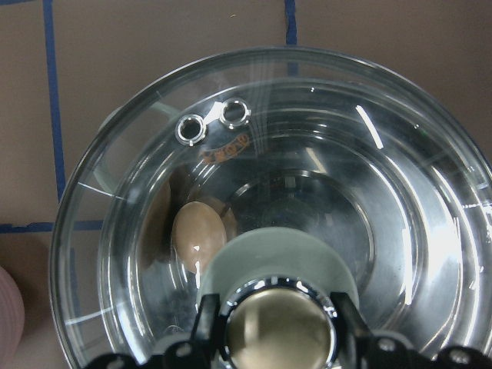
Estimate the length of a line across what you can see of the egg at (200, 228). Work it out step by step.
Actual size ≈ 4.4 cm
Opposite edges: (178, 257), (215, 210)
Size in pixels = √((215 - 178)² + (257 - 210)²) = 60 px
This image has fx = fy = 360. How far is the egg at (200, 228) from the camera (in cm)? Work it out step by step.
Depth = focal length × actual size / size in pixels = 360 × 4.4 / 60 = 26.4 cm
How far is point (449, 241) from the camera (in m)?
0.214
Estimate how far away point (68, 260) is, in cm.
20.2
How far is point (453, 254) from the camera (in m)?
0.213
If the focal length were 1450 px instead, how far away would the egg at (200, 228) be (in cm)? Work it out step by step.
Depth = focal length × actual size / size in pixels = 1450 × 4.4 / 60 = 106.3 cm
